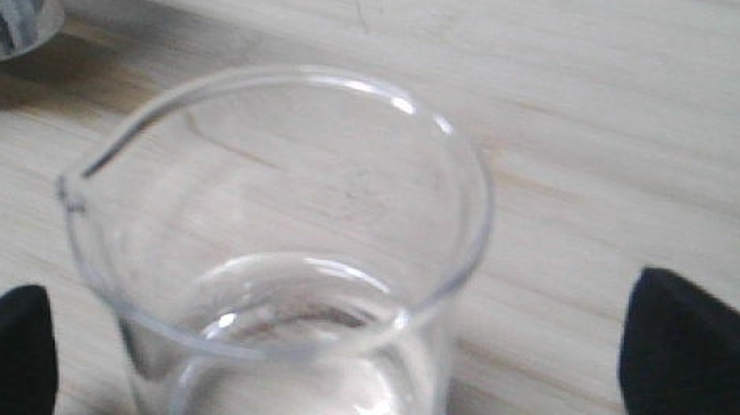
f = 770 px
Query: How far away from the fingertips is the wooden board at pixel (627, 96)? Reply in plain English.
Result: Straight-line range from the fingertips to the wooden board: 123 millimeters.
